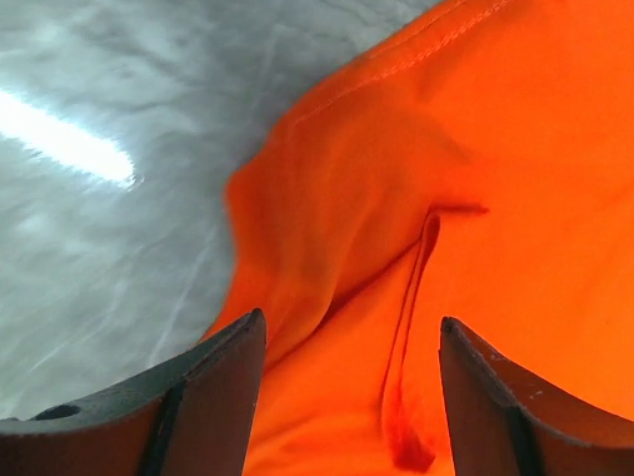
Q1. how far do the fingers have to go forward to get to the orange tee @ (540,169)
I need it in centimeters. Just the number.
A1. 9.0

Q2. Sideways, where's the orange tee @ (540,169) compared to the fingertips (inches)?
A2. 3.1 to the right

